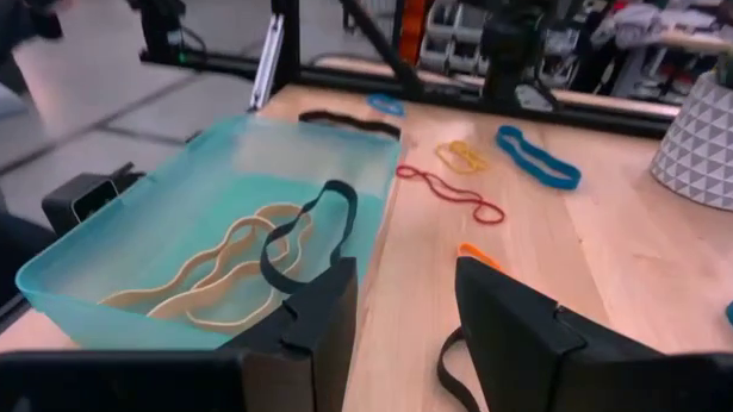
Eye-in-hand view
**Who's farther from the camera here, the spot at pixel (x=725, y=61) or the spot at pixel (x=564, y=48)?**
The spot at pixel (x=564, y=48)

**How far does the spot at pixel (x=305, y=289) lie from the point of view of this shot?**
3.2 inches

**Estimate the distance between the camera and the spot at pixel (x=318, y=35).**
137.1 inches

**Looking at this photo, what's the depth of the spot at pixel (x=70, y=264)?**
9.5 inches

